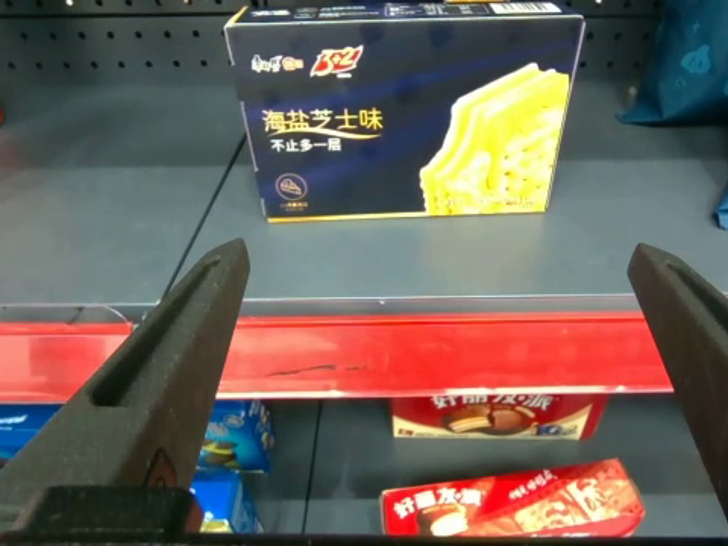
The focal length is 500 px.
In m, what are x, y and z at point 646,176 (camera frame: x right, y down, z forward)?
(0.199, -0.068, 0.329)

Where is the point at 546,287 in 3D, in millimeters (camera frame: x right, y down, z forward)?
(97, 8, 254)

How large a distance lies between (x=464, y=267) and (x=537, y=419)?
0.46m

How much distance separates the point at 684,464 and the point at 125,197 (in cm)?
71.5

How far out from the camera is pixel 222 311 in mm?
109

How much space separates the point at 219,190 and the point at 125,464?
300 mm

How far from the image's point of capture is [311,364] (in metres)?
0.27

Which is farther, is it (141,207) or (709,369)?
(141,207)

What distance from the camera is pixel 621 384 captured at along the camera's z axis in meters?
0.26

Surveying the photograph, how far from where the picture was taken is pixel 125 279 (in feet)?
0.92

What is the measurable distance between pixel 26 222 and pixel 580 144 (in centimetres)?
39.0

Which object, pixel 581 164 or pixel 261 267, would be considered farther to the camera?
pixel 581 164

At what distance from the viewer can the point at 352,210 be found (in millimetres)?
318

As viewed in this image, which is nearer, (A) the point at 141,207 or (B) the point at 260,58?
(B) the point at 260,58

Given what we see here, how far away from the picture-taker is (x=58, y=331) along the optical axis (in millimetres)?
265

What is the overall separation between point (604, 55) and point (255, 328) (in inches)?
17.01

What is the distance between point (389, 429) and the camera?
2.280 feet

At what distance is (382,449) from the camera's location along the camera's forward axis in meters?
0.68

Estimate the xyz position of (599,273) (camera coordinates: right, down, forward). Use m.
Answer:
(0.129, 0.000, 0.259)

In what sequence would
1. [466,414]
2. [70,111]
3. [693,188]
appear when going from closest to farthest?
[693,188]
[70,111]
[466,414]

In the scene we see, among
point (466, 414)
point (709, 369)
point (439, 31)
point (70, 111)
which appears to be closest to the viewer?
point (709, 369)

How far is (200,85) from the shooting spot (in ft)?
1.66

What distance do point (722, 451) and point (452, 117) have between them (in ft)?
0.77
